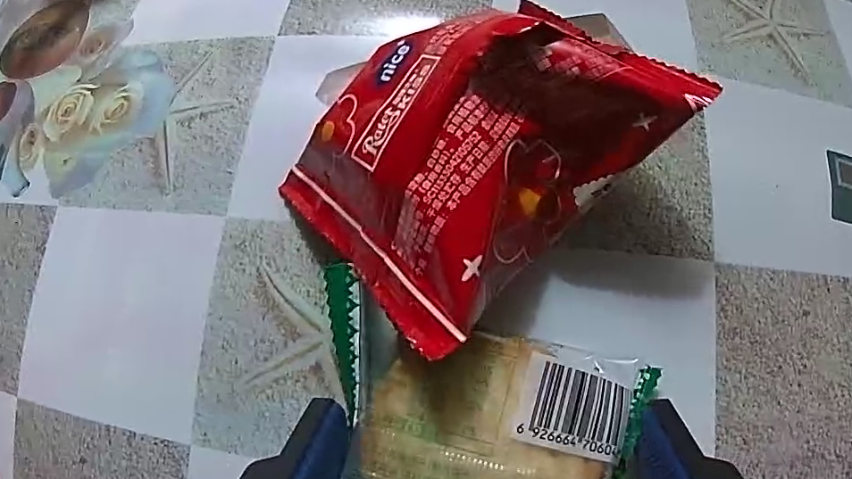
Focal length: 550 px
**From this vantage point, how far off is the red packet near x=455, y=156? Report lengths in centimeters. Leave out the unit.**
10.3

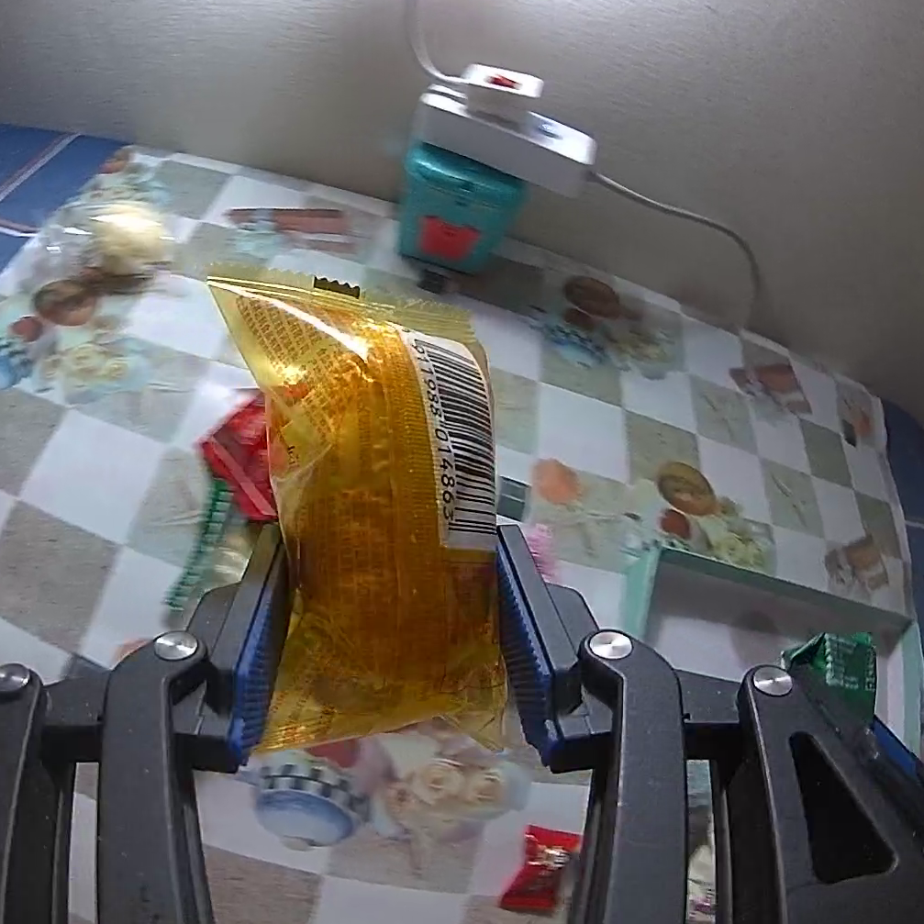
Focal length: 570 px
**From this vantage point, how far off is the yellow snack packet? Report lengths in centimeters. Leave out the unit.**
10.2

